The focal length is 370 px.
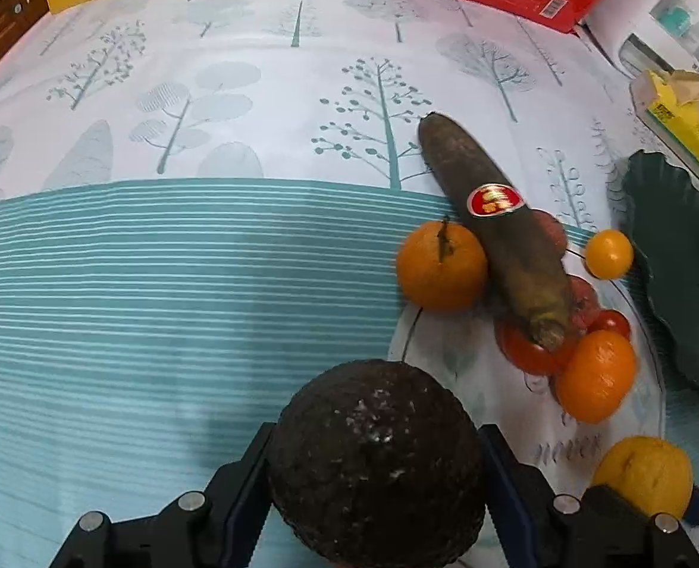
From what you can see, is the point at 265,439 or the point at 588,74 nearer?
the point at 265,439

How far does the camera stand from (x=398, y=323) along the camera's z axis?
161mm

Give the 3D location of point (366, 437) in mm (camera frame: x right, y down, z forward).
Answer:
(3, 33, 73)

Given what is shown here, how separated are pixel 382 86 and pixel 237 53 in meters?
0.108

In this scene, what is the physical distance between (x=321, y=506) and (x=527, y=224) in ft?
0.434

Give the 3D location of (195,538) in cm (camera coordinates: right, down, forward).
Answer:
(-3.4, 5.2, 5.8)

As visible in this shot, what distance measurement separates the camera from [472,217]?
0.158m

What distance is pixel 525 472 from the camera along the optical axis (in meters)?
0.076

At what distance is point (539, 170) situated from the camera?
21.8 cm

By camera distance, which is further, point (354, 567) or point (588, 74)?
point (588, 74)

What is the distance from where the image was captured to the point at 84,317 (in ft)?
0.457

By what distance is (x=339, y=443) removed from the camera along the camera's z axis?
2.91 inches

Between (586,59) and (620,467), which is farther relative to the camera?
(586,59)

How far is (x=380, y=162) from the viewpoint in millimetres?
194

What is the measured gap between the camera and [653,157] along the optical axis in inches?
9.21

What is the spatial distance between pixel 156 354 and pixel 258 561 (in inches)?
3.82

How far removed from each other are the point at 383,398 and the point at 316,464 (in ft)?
0.071
